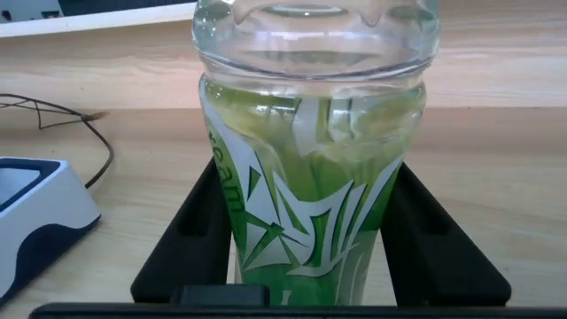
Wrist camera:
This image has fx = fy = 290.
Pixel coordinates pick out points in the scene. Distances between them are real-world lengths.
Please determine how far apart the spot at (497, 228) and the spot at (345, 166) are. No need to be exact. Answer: around 235 mm
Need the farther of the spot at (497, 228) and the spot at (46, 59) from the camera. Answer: the spot at (46, 59)
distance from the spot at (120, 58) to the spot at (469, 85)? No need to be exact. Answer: around 591 mm
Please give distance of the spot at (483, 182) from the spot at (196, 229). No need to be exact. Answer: around 303 mm
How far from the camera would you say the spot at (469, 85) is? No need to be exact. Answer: around 417 mm
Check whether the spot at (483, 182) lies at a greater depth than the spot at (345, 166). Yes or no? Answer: yes
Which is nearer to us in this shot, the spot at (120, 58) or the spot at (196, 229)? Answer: the spot at (196, 229)
